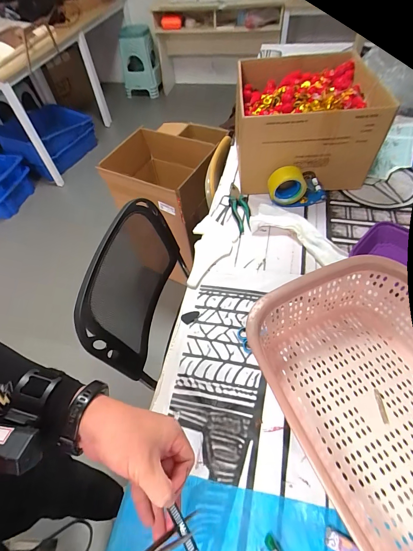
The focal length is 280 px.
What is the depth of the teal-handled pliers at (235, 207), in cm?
82.4
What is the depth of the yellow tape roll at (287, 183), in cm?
80.5
